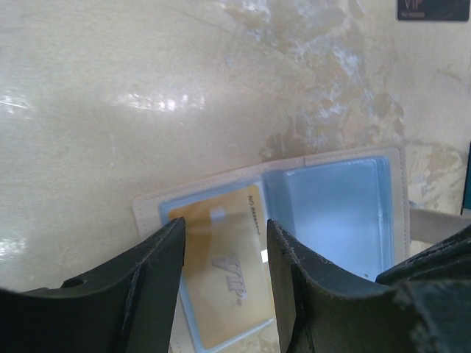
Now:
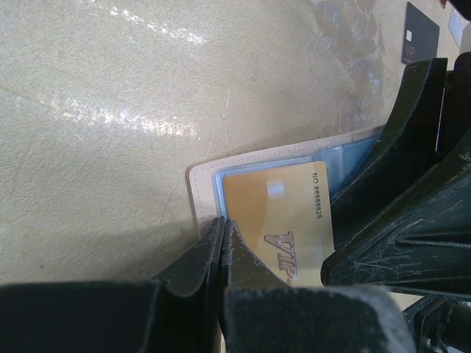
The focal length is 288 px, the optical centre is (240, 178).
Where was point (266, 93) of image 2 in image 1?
[167, 124]
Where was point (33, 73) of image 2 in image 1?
out of view
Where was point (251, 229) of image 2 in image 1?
hidden
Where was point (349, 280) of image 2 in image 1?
moved
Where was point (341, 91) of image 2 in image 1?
[290, 88]
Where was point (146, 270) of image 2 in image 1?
hidden
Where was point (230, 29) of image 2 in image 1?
[98, 69]
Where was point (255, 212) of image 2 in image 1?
hidden
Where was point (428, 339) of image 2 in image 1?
out of view
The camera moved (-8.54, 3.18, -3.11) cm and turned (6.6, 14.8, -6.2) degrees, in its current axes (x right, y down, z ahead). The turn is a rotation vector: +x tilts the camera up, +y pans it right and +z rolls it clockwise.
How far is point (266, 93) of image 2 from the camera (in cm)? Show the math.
In image 1: (167, 124)
Lens distortion: small
Without the rotation = (167, 124) rotated by (-6.6, -14.8, 6.2) degrees = (88, 142)
Disparity in x = 88 - 266 = -178 px
Pixels from centre = 88 - 240 = -152 px
Depth = (focal length * move right - pixels from centre * move ahead) / disparity = (288 * (-8.54) - (-152) * (-3.11)) / (-178) = (-2459.52 - 472.72) / (-178) = -2932.24 / (-178) = 16.5 cm
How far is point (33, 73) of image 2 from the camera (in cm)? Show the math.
In image 1: out of view, so can't triangulate
Depth by eye ≈ 9.7 cm
